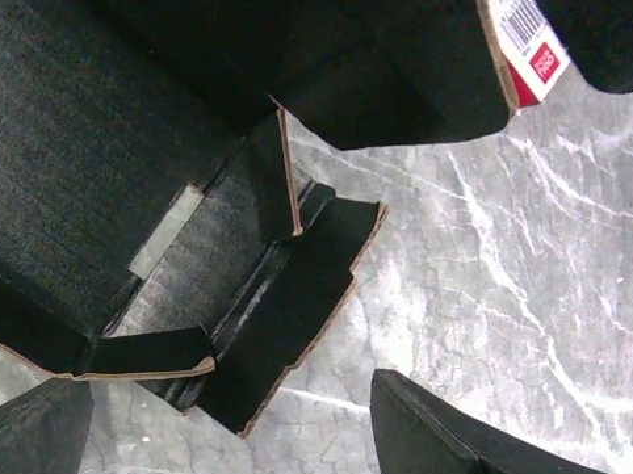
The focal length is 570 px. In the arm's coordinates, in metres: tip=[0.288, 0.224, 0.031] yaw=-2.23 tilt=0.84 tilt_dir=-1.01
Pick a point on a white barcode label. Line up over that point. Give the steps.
White barcode label: at (519, 26)
Where the gripper would land: (231, 383)
Error right in the image ≈ 0.101 m
Error up in the image ≈ 0.107 m
Image right, in the arm's axes = (cos(yaw), sin(yaw)) = (cos(-2.23), sin(-2.23)) = (-0.612, -0.790)
Image up, in the arm's axes = (-sin(yaw), cos(yaw)) = (0.790, -0.612)
Move = error right * image right + error up * image up = 0.101 * (-0.612, -0.790) + 0.107 * (0.790, -0.612) = (0.023, -0.145) m
Goal = tip + move = (0.288, 0.224) + (0.023, -0.145) = (0.311, 0.079) m
Distance to move = sqrt(0.023^2 + (-0.145)^2) = 0.147 m
Lined up to begin with (within 0.02 m)? 0.147 >= 0.02, so no
